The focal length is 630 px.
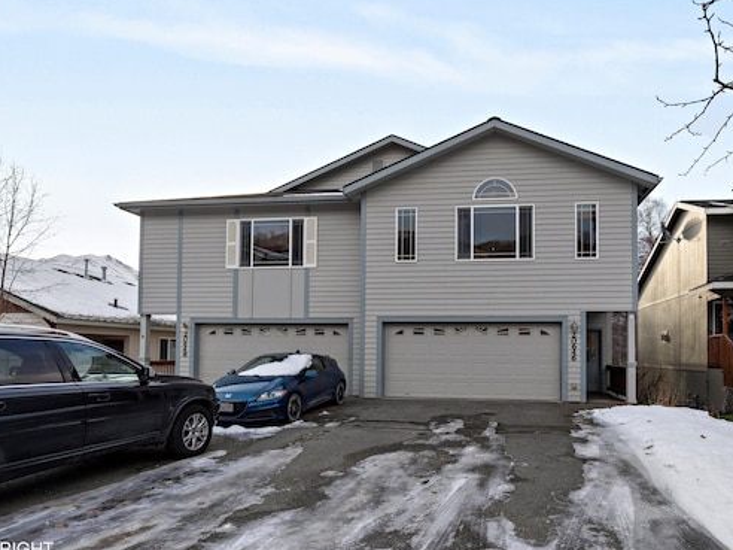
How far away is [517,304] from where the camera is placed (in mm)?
15005

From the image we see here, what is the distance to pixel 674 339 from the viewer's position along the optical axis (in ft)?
74.2

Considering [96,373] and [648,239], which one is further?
[648,239]

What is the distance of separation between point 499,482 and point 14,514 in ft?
15.2

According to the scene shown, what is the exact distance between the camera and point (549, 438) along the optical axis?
936 centimetres

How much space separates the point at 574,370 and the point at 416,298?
4015 millimetres

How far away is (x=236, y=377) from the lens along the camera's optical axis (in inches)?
458

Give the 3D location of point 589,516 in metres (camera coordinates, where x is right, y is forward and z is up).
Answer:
(1.92, 5.49, -2.07)

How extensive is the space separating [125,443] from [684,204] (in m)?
19.9

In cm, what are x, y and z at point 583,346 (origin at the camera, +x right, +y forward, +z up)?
(502, 1471, -165)

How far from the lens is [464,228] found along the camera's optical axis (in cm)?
1541

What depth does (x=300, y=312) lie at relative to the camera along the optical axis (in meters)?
16.5

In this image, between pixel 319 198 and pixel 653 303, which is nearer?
pixel 319 198

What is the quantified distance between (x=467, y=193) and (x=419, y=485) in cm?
991

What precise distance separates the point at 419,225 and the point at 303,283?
3454mm

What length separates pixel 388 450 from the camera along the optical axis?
8.49 metres

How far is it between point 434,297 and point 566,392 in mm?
3753

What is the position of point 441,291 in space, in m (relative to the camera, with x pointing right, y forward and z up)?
(1.83, 15.40, -0.39)

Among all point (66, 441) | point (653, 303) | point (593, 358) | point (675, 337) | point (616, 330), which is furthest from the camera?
point (616, 330)

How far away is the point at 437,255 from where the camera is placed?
15.5 metres

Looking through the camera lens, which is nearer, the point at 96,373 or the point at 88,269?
the point at 96,373

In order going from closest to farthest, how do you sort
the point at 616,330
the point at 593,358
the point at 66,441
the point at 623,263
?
the point at 66,441, the point at 623,263, the point at 593,358, the point at 616,330

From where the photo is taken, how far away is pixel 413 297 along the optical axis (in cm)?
1553
